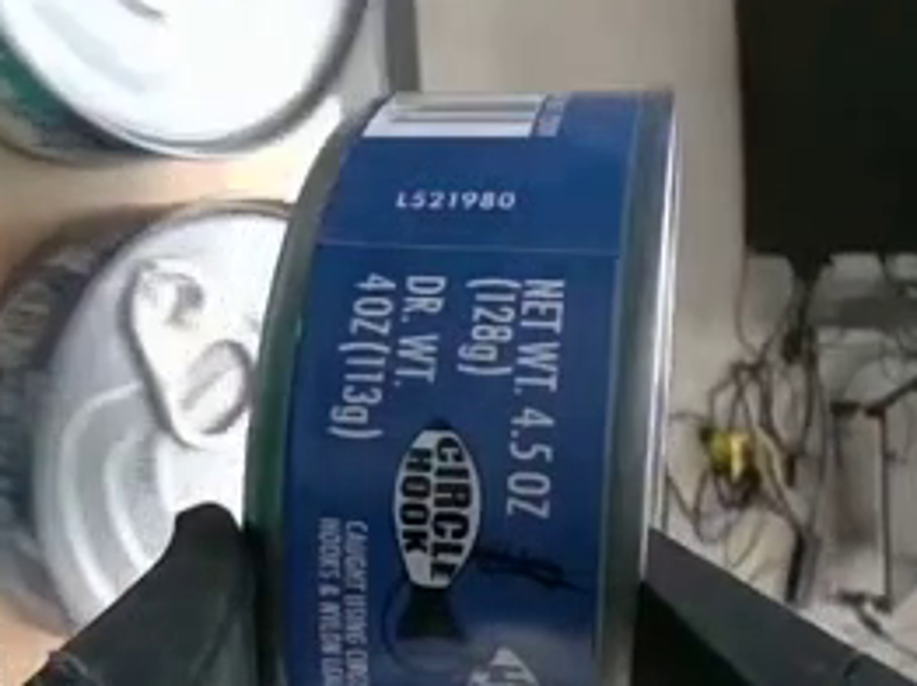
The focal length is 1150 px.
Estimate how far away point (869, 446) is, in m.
2.759
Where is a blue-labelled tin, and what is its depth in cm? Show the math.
Pixel: (467, 470)
Edge pixels: (254, 451), (655, 486)
Span in pixels = √((655 − 254)² + (486 − 451)²) = 403 px
True span ≈ 3.4 cm
Depth = focal length × true span / span in pixels = 1150 × 3.4 / 403 = 9.7 cm
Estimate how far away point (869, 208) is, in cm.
220.9
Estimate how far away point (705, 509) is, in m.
2.333
